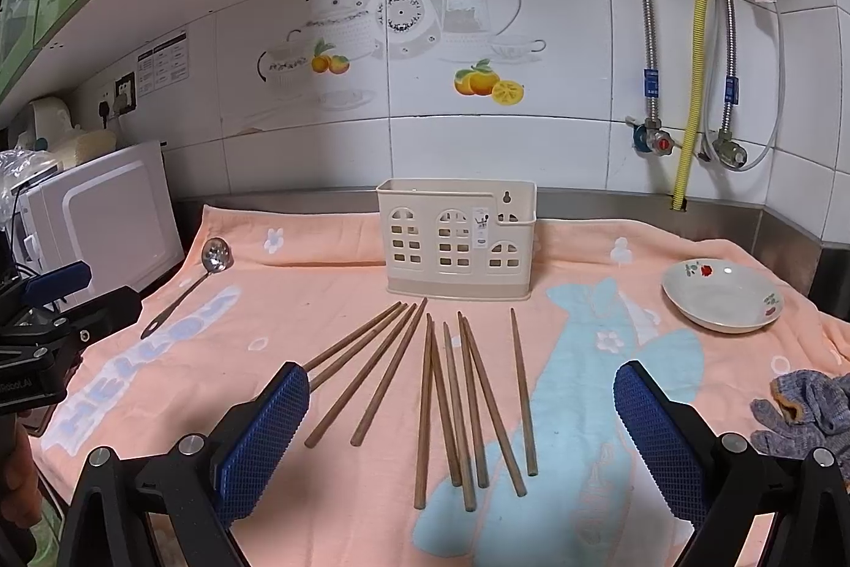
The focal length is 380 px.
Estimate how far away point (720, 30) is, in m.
0.39
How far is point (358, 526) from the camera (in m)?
0.21
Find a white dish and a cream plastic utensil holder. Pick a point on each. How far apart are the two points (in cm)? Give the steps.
White dish: pixel (729, 297), depth ≈ 43.5 cm
Cream plastic utensil holder: pixel (457, 239), depth ≈ 45.6 cm
Difference across the image ≈ 39.5 cm
Depth difference = 45.6 - 43.5 = 2.1 cm
Distance = √(difference across the image² + depth difference²) = √(39.5² + 2.1²) = 39.6 cm
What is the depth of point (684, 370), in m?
0.34
